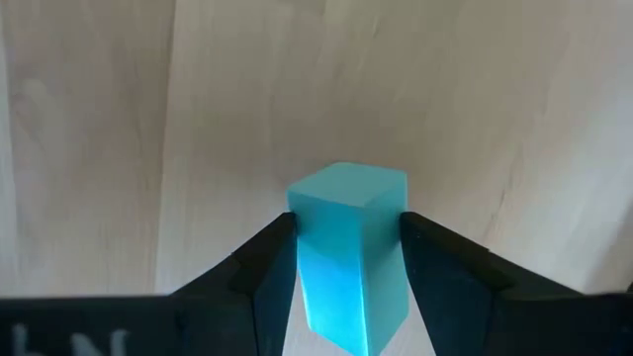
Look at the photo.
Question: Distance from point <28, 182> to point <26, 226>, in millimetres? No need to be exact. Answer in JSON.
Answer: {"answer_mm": 18}

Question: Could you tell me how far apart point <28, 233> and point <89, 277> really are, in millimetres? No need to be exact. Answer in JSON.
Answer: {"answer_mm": 27}

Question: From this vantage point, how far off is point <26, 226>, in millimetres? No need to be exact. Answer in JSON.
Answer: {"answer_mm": 117}

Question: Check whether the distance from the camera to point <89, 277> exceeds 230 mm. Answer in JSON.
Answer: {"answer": false}

